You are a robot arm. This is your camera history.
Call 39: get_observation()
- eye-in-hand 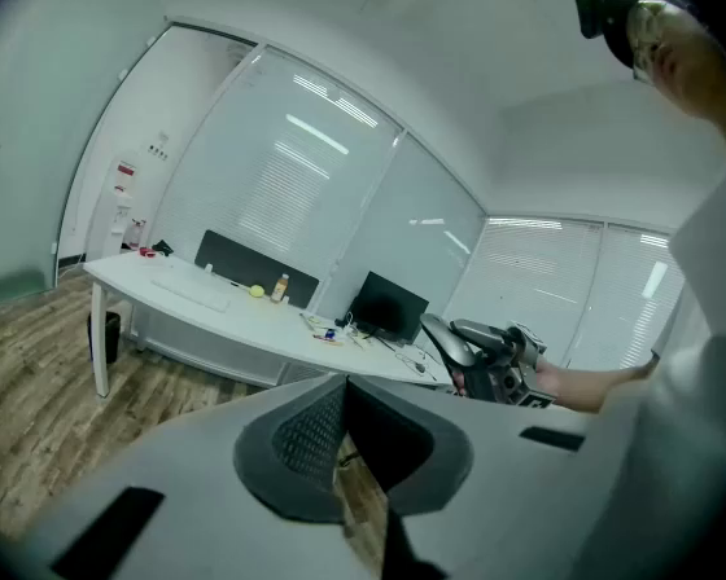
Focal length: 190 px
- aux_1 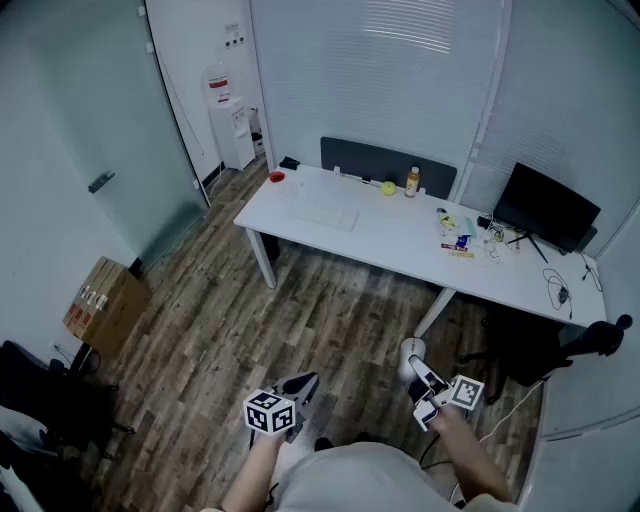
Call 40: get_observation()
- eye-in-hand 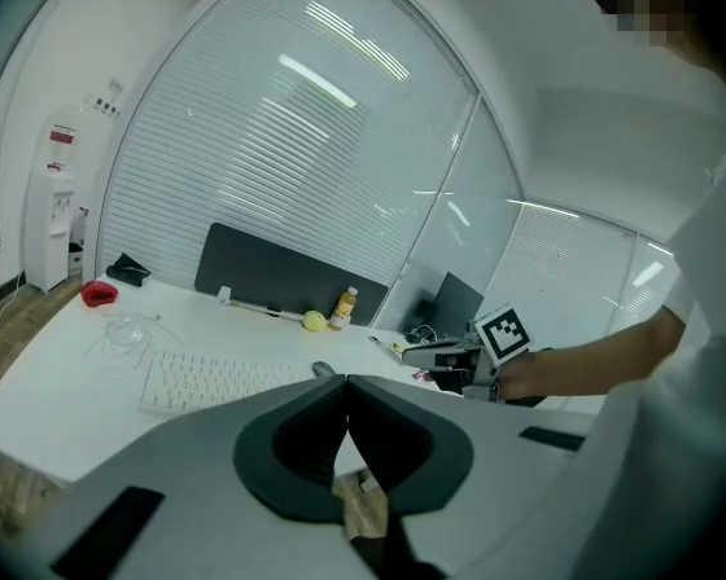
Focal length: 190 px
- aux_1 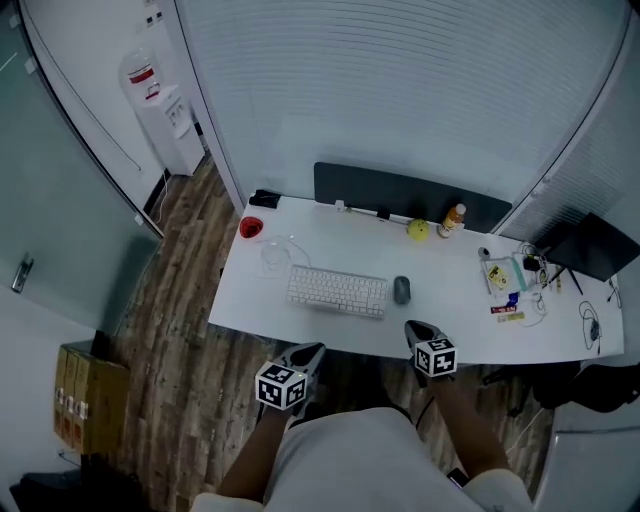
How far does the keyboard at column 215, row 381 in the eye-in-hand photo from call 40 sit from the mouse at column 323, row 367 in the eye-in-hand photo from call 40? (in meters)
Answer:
0.28m
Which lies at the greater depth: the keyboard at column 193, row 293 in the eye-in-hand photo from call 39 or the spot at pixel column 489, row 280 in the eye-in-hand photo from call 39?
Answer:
The spot at pixel column 489, row 280 in the eye-in-hand photo from call 39
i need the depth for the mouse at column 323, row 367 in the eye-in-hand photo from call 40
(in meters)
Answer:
0.51m
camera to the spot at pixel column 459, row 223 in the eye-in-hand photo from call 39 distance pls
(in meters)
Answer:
1.56m
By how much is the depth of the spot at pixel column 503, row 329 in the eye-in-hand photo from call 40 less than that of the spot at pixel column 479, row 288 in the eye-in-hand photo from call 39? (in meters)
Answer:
1.33m
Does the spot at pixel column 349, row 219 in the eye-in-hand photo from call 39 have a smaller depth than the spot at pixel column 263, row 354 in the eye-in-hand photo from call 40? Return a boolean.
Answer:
False
